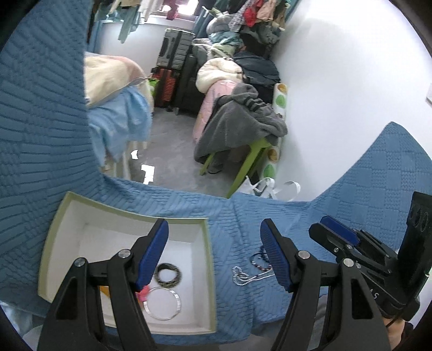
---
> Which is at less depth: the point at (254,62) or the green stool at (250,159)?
green stool at (250,159)
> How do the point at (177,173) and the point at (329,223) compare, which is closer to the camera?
point at (329,223)
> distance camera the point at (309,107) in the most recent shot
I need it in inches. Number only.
30.8
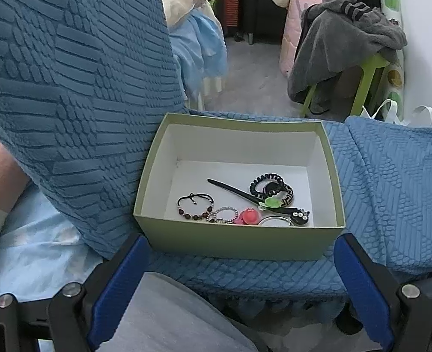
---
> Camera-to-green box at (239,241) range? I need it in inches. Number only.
12.1
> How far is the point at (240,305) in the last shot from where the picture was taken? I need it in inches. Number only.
15.7
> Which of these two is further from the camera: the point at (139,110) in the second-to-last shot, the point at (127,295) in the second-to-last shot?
point at (139,110) in the second-to-last shot
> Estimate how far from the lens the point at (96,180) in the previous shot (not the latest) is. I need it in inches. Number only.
12.3
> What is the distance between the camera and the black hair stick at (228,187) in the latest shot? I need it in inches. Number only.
17.0
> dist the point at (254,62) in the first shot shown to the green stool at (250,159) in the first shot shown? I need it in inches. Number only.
30.5
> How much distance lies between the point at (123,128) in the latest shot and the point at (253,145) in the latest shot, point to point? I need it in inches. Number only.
8.4
